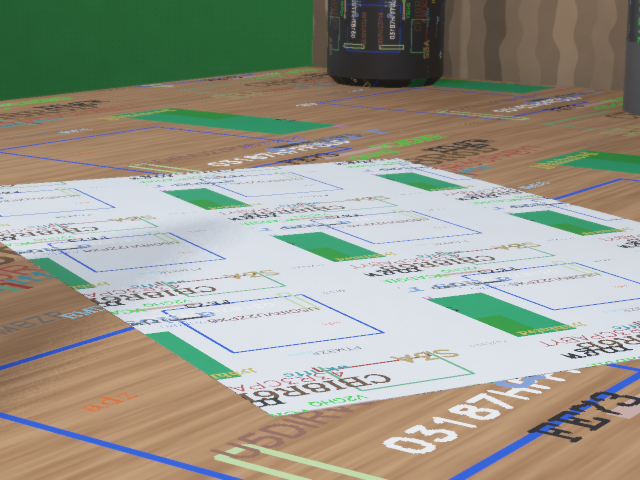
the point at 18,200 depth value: 54.7 centimetres
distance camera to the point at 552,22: 101.0 centimetres
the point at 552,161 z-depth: 65.9 centimetres
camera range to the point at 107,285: 41.9 centimetres
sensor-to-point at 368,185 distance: 58.9 centimetres
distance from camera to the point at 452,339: 36.8 centimetres
